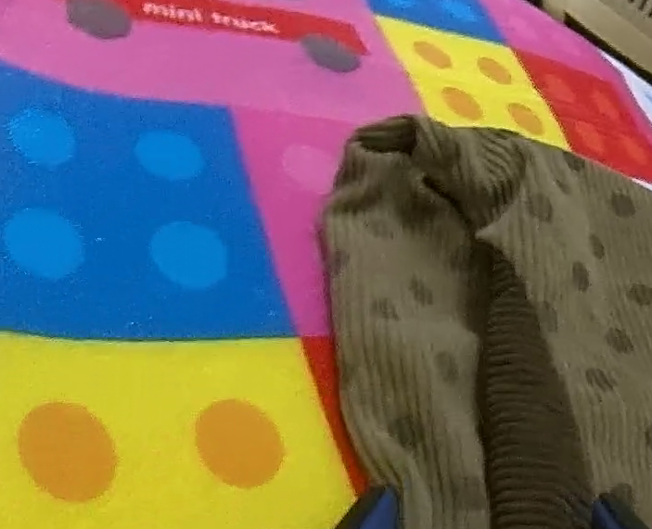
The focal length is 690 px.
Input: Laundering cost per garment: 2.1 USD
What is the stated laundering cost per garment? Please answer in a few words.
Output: 2.1 USD
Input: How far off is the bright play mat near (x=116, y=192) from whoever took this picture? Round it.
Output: Approximately 19 centimetres
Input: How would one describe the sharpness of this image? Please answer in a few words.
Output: Somewhat soft and grainy.
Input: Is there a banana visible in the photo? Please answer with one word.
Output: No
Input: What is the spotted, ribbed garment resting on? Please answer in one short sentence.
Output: The garment is resting on a colourful printed surface.
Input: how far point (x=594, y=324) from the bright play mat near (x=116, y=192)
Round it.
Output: Approximately 14 centimetres
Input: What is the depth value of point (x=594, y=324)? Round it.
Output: Approximately 18 centimetres
